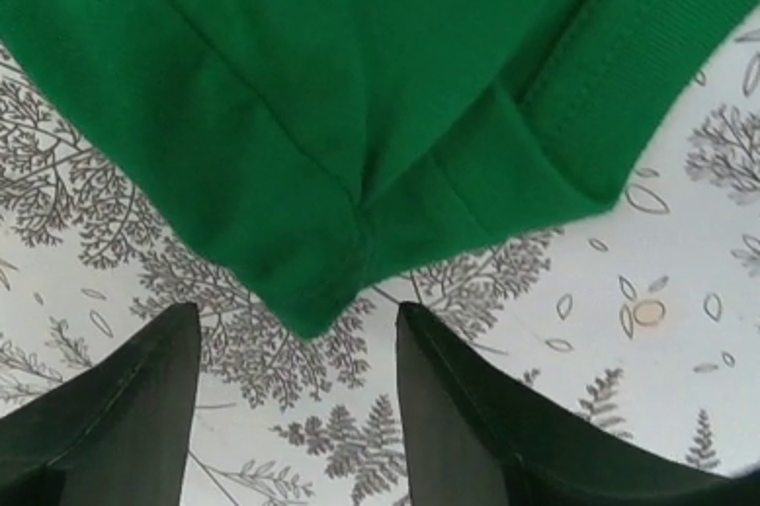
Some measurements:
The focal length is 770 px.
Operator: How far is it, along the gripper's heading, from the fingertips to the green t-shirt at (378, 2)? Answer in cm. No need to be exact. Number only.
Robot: 3
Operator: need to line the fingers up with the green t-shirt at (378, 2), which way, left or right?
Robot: right
